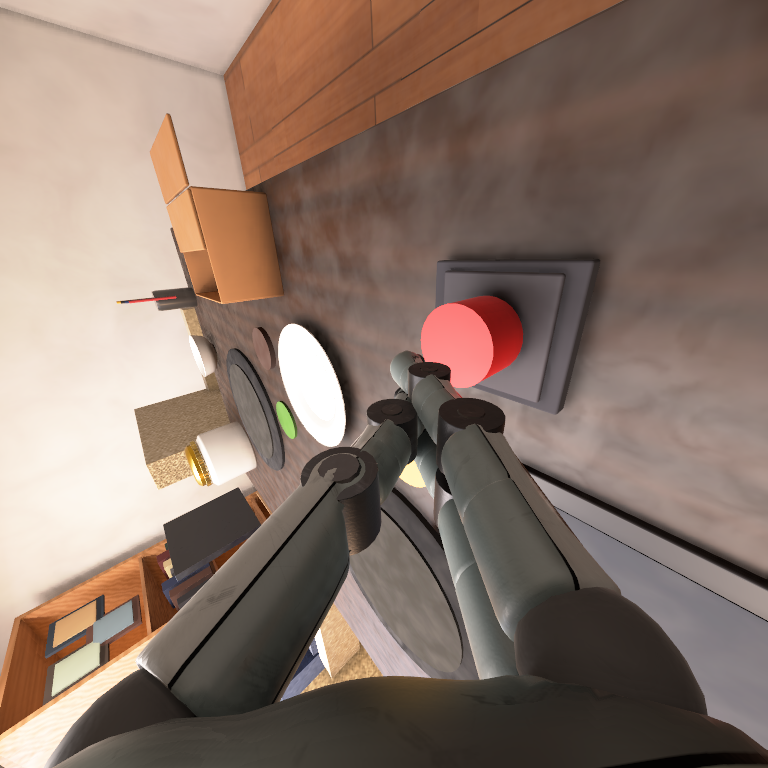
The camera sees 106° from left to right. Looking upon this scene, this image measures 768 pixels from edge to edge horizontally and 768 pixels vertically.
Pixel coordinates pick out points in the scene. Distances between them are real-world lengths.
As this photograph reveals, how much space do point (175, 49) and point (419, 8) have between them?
5.524ft

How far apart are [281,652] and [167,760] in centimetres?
2.1

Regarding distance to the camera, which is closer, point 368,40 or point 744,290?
point 744,290

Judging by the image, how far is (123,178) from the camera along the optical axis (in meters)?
1.744

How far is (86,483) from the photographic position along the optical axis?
204.3 cm

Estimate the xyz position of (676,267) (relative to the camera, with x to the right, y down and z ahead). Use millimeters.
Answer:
(148, -59, 146)

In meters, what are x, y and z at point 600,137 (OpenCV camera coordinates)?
(0.114, -0.130, 0.152)

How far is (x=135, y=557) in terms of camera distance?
221.2cm

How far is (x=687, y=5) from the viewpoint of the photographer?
121mm

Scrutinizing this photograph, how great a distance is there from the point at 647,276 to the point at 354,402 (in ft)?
1.124

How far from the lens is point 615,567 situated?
0.207 metres

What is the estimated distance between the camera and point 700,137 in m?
0.129

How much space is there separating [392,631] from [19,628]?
2.831 meters

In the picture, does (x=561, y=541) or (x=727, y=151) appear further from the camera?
(x=727, y=151)

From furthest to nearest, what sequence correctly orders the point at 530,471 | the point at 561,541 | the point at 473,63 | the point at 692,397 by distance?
1. the point at 473,63
2. the point at 530,471
3. the point at 692,397
4. the point at 561,541

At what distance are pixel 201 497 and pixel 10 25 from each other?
3.002 m

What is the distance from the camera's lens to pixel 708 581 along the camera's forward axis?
17.0cm

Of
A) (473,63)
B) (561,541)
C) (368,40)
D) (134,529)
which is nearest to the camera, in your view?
(561,541)

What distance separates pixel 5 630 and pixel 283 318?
334.6 centimetres

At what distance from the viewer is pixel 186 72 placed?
179.2cm

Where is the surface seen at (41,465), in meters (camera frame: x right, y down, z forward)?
(-2.212, 0.526, 1.864)

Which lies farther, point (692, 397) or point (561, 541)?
point (692, 397)

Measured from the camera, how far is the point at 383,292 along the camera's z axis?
0.311 metres
